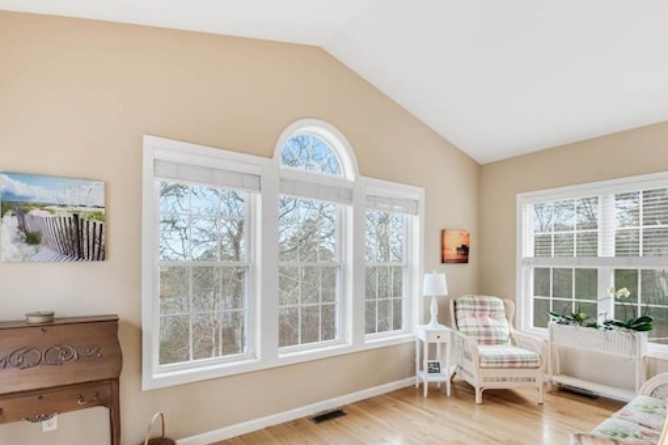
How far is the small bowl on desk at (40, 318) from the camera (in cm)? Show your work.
Edges: (25, 318), (55, 317)
Physical size ≈ 16.6 cm
Size in the image = sqrt((55 - 25)^2 + (318 - 317)^2) = 30 px
Focal length ≈ 380 px
Distance = focal length * physical size / size in the image = 380 * 16.6 / 30 = 210.3 cm
